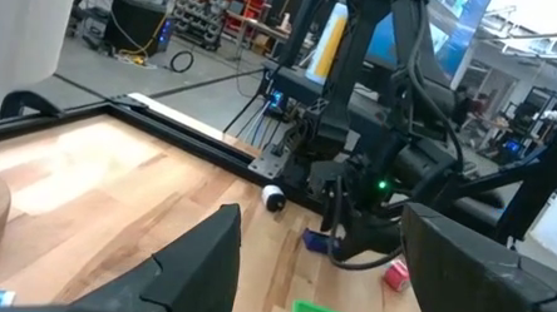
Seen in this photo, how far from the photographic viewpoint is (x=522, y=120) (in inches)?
177.05

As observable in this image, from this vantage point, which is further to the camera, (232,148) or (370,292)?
(232,148)

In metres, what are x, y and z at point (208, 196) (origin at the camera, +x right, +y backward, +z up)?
(-0.104, -0.614, -0.060)

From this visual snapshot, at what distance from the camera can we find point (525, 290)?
6.1 cm

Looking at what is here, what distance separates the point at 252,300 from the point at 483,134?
497.1 cm

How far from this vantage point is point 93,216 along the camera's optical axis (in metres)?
0.465

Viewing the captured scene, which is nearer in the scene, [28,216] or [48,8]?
[48,8]

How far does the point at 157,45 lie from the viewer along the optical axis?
15.376ft

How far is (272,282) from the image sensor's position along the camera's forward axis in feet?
1.594

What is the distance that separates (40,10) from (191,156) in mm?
456

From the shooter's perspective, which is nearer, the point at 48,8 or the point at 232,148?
the point at 48,8

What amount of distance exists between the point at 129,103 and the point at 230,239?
755mm

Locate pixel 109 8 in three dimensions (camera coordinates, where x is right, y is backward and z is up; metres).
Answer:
(-1.836, -4.412, 1.612)

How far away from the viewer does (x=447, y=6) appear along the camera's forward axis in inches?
46.70

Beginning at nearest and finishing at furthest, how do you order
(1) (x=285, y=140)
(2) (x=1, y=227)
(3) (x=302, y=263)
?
(2) (x=1, y=227) → (3) (x=302, y=263) → (1) (x=285, y=140)

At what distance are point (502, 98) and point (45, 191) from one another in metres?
5.060

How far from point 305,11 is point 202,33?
4392 mm

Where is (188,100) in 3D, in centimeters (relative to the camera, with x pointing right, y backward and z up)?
(-85.0, -387.2, 52.5)

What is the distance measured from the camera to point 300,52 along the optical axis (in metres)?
1.140

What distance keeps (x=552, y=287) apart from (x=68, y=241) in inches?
17.31

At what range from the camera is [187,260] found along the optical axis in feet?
0.239

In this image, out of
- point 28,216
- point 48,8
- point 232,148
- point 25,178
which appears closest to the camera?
point 48,8

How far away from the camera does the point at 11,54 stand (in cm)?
27.5
